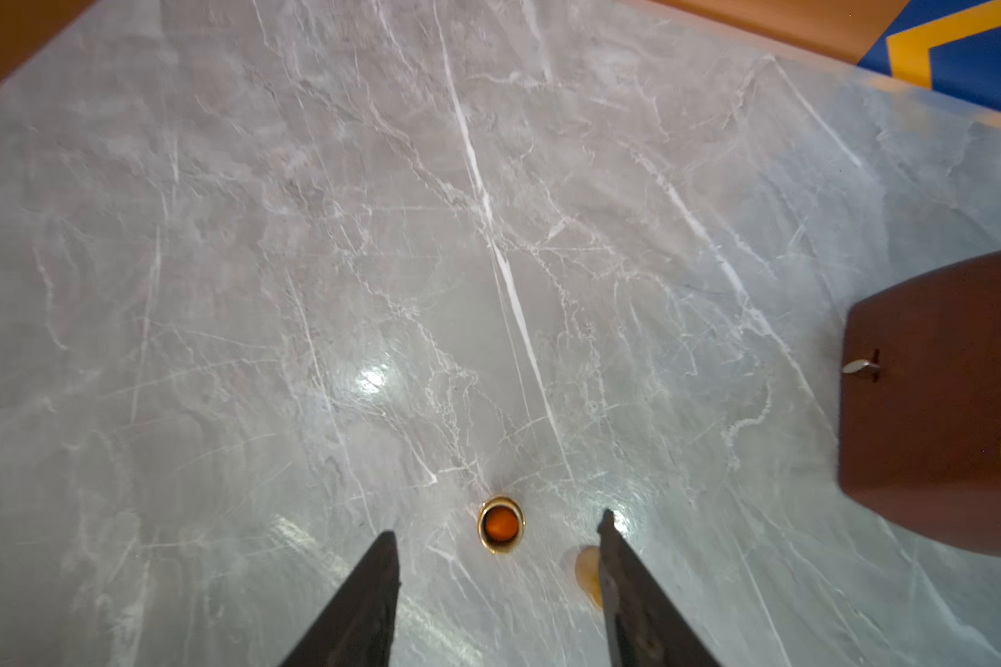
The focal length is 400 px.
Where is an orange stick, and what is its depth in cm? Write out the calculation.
Location: (501, 524)
Edges: (477, 524), (524, 524)
Apparent span = 524 - 477 = 47 px
Actual span ~ 1.7 cm
Depth = focal length * actual span / apparent span = 400 * 1.7 / 47 = 14.5 cm
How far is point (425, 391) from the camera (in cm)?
21.6
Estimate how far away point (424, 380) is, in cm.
21.8
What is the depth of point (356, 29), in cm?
31.0
